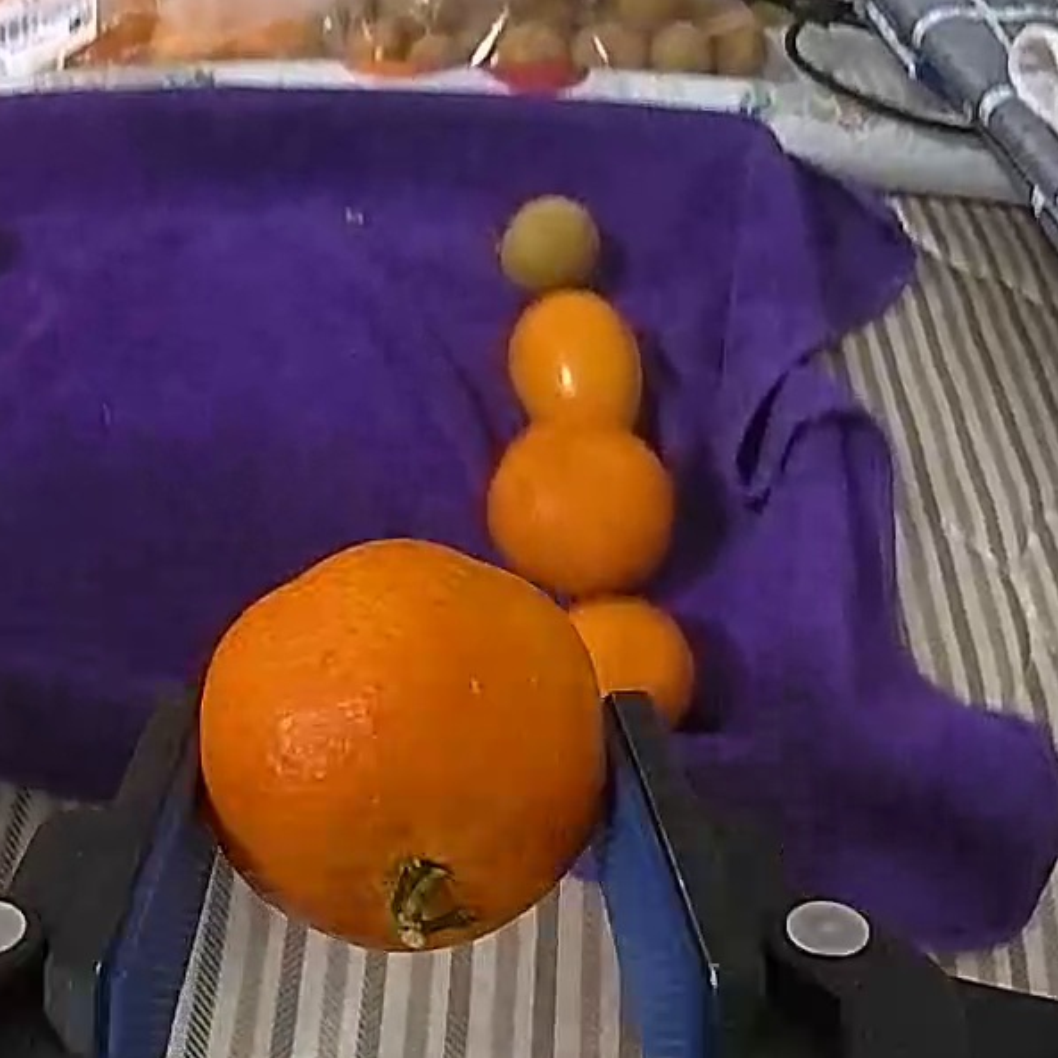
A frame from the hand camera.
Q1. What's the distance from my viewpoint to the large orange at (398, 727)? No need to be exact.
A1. The depth is 10 cm.

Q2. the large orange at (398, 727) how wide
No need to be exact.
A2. Maybe 4 cm.

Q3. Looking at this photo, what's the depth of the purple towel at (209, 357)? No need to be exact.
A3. The depth is 29 cm.

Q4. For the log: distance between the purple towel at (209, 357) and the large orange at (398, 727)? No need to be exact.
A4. About 20 cm, straight-line.

